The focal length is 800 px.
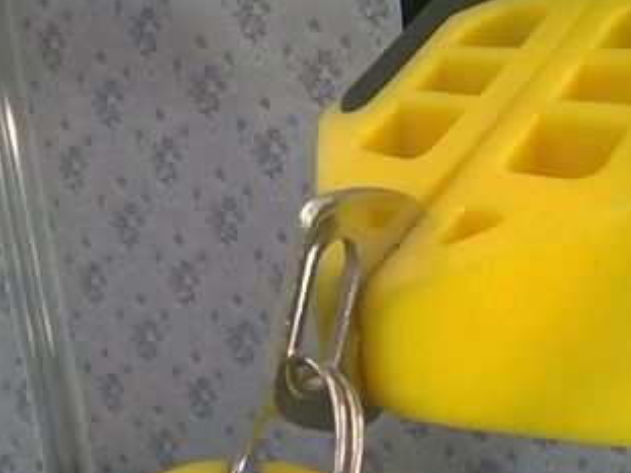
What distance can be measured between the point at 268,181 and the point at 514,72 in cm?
67.4

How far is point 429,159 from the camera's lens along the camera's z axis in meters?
0.09

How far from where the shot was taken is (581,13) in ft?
0.35

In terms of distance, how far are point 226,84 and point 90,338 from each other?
0.34m

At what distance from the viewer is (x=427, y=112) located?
0.333 ft

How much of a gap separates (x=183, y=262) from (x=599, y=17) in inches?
29.26

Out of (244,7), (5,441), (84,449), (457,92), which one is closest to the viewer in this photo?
(457,92)

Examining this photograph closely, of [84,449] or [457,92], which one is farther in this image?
[84,449]

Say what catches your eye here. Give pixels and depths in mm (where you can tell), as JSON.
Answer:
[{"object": "silver clip", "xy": [317, 301], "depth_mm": 82}, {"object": "keyring", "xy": [327, 451]}]

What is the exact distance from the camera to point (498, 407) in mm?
83

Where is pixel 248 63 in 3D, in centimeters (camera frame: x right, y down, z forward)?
(-6.4, -16.3, 74.6)

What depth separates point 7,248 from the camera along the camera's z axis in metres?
0.86

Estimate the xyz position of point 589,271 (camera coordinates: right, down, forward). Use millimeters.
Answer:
(26, 3, 80)

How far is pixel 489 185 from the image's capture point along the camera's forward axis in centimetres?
8.6

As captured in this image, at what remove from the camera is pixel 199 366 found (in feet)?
2.79

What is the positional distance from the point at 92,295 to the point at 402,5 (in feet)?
2.54

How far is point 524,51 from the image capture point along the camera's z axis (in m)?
0.10

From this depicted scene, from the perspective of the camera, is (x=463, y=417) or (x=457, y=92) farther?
(x=457, y=92)
